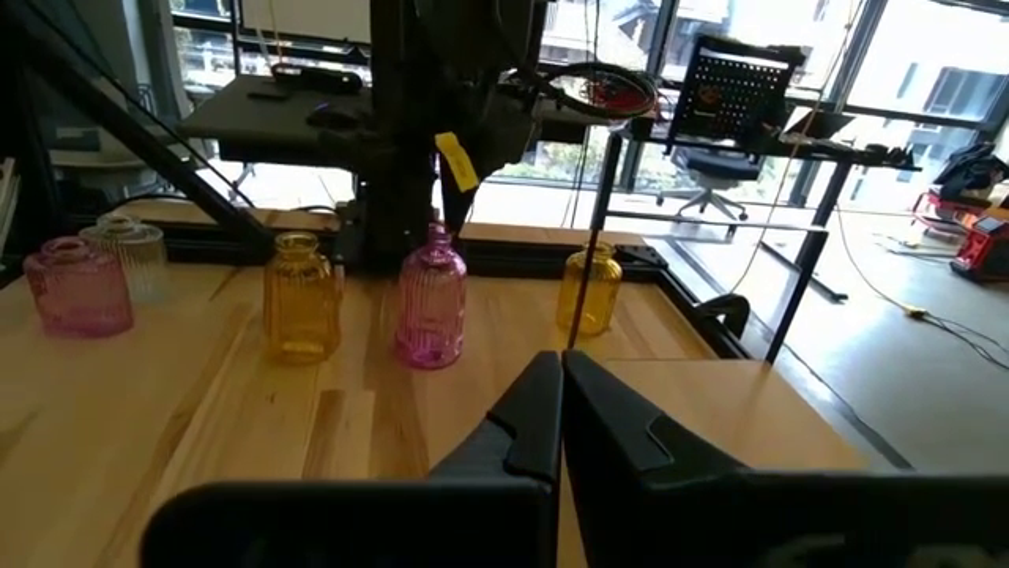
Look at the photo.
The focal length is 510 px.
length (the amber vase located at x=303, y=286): 11.5 centimetres
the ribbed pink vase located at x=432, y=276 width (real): 5.7 centimetres
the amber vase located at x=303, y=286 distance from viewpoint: 43.4 centimetres
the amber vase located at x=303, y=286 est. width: 6.1 centimetres
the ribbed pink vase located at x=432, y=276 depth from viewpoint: 45.3 centimetres
